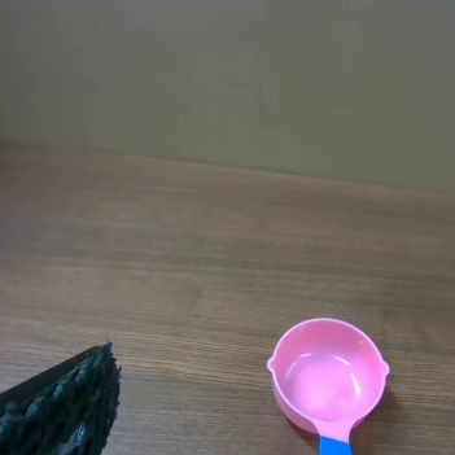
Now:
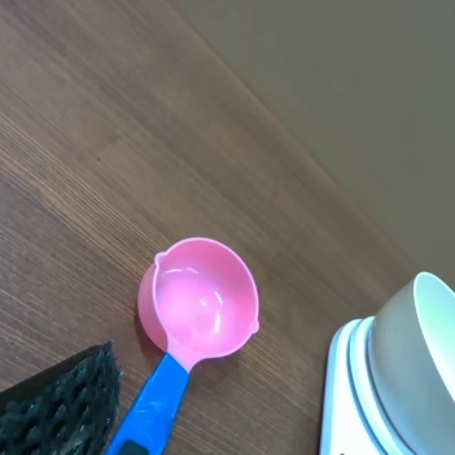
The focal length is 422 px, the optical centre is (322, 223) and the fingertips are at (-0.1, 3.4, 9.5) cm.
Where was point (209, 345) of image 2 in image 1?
[358, 407]
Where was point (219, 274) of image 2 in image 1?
[332, 342]
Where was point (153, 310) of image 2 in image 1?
[291, 409]
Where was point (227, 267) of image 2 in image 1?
[334, 333]
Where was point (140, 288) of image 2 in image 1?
[275, 395]
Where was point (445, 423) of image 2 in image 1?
out of view
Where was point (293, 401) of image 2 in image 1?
out of view
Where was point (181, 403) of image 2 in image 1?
out of view
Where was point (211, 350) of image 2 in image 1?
[361, 411]
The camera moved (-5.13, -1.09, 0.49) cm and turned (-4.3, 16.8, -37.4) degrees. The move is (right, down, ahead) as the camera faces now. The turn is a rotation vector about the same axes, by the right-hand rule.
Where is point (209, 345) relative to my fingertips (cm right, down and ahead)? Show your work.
In image 1: (358, 407)
Lens distortion: small
Corrected for the turn = (358, 407) rotated by (4.3, -16.8, 37.4) degrees = (128, 325)
Shift in x = 128 − 209 = -81 px
Pixels from centre = 128 − 322 = -194 px
Depth = (focal length × move right − pixels from centre × move ahead) ÷ shift = (422 × (-5.13) − (-194) × 0.49) ÷ (-81) = (-2164.86 − (-95.06)) ÷ (-81) = -2069.8 ÷ (-81) = 25.6 cm
Right of the camera = (x − centre x) × depth ÷ focal length = (209 − 322) × 25.6 ÷ 422 = -6.9 cm
Down from the camera = (y − centre y) × depth ÷ focal length = (345 − 223) × 25.6 ÷ 422 = 7.4 cm
Offset = (right, down, depth) − fingertips = (-6.9, 7.4, 25.6) − (-0.1, 3.4, 9.5) = (-6.8, 4.0, 16.1) cm
Between the fingers? no
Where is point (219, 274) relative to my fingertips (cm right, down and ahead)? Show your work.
In image 1: (332, 342)
Lens distortion: small
Corrected for the turn = (332, 342) rotated by (4.3, -16.8, 37.4) degrees = (146, 257)
Shift in x = 146 − 219 = -73 px
Pixels from centre = 146 − 322 = -176 px
Depth = (focal length × move right − pixels from centre × move ahead) ÷ shift = (422 × (-5.13) − (-176) × 0.49) ÷ (-73) = (-2164.86 − (-86.24)) ÷ (-73) = -2078.62 ÷ (-73) = 28.5 cm
Right of the camera = (x − centre x) × depth ÷ focal length = (219 − 322) × 28.5 ÷ 422 = -7.0 cm
Down from the camera = (y − centre y) × depth ÷ focal length = (274 − 223) × 28.5 ÷ 422 = 3.4 cm
Offset = (right, down, depth) − fingertips = (-7.0, 3.4, 28.5) − (-0.1, 3.4, 9.5) = (-6.9, 0.0, 19.0) cm
Between the fingers? no
